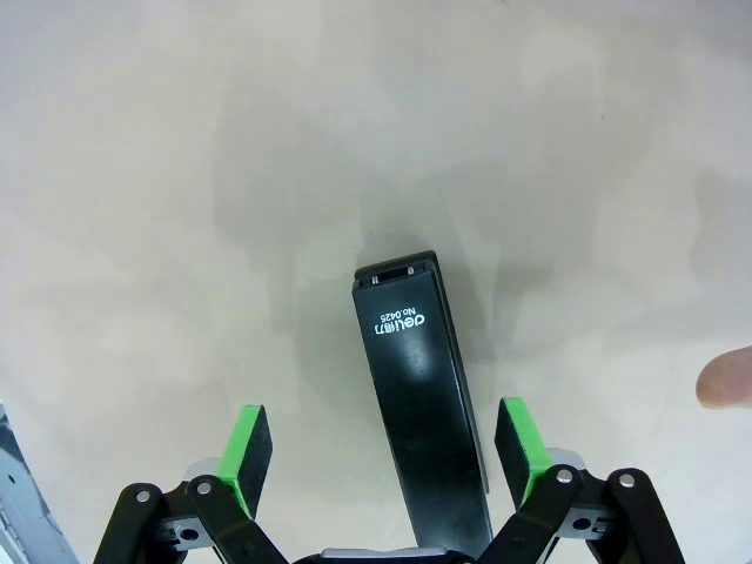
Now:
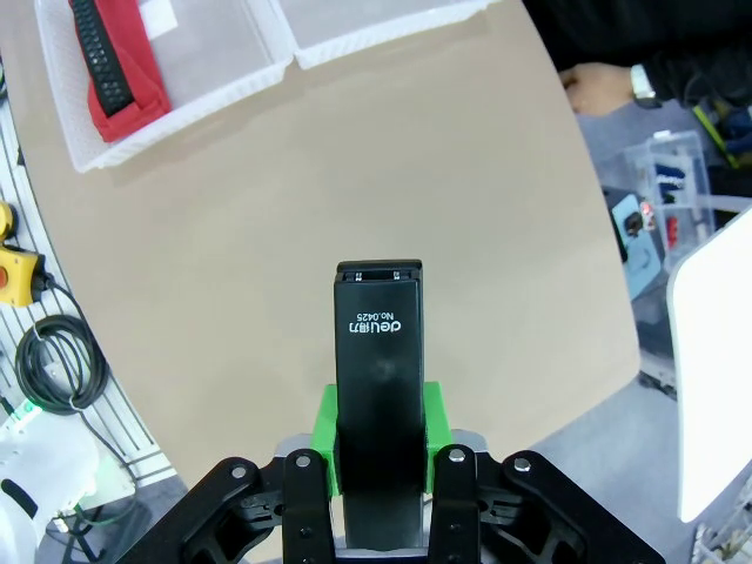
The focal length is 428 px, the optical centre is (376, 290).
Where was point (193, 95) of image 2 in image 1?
out of view
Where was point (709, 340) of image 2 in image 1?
out of view
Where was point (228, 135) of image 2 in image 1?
out of view
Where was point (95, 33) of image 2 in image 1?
out of view
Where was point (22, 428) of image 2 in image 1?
out of view
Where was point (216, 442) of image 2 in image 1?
[54, 416]
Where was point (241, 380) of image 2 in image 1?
[99, 337]
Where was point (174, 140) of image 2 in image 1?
out of view
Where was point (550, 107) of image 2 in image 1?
out of view
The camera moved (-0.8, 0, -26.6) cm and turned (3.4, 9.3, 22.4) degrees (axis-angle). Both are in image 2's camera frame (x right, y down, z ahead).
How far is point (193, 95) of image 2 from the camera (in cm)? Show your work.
Match in image 1: out of view, so can't triangulate
Depth by eye ≈ 36.7 cm
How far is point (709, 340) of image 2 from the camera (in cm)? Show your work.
Match in image 1: out of view, so can't triangulate
Depth by eye ≈ 54.4 cm
